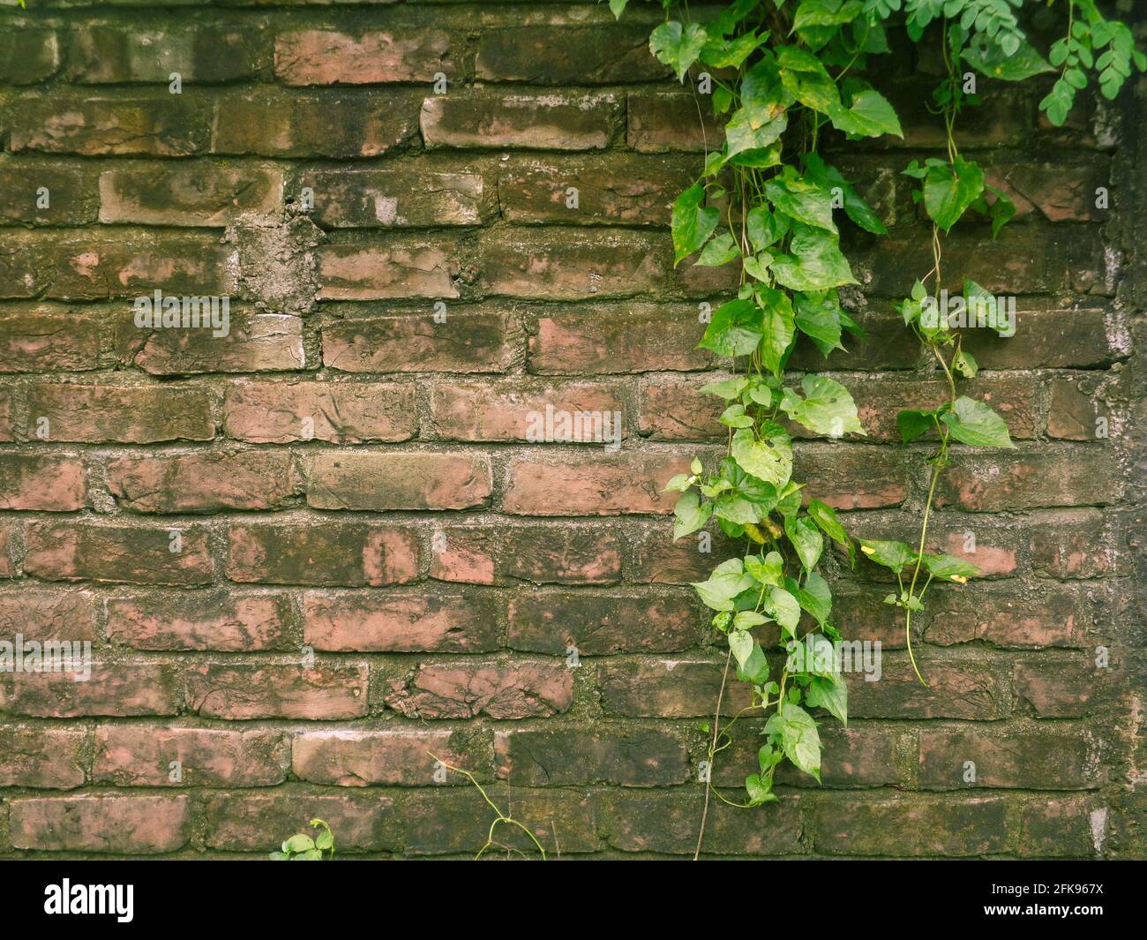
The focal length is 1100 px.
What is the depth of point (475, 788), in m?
1.301
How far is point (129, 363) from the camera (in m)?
1.281
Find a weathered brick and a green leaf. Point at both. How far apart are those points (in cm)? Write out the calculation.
Weathered brick: at (312, 123), depth ≈ 126.4 cm
Green leaf: at (822, 406), depth ≈ 122.8 cm
Offset across the image ≈ 66.4 cm
Depth offset = 126.4 − 122.8 = 3.6 cm
Distance = √(offset across the image² + depth offset²) = √(66.4² + 3.6²) = 66.5 cm
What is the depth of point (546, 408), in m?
1.279
